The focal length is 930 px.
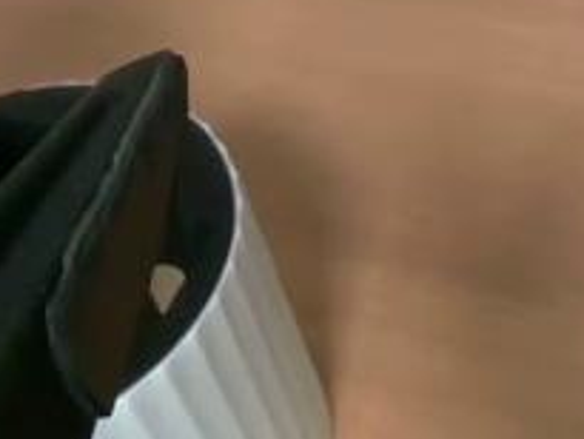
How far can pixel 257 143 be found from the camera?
63.5 centimetres

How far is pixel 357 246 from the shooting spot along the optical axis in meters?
0.569

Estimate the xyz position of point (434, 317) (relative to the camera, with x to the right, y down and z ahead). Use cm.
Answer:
(8.1, 5.5, 52.9)

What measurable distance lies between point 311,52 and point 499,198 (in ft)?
0.643

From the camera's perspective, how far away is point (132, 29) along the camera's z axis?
29.02 inches

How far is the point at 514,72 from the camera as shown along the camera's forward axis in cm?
63.8

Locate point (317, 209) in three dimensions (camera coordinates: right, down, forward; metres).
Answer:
(0.018, -0.007, 0.590)

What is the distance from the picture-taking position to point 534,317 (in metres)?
0.517

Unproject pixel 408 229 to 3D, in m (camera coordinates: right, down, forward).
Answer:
(0.072, 0.006, 0.570)

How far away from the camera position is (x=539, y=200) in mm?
566

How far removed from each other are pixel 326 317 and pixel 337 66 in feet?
0.685

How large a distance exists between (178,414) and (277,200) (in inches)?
11.78

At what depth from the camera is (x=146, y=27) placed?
738 mm

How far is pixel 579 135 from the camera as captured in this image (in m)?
0.593

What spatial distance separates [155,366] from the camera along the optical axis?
0.289 metres
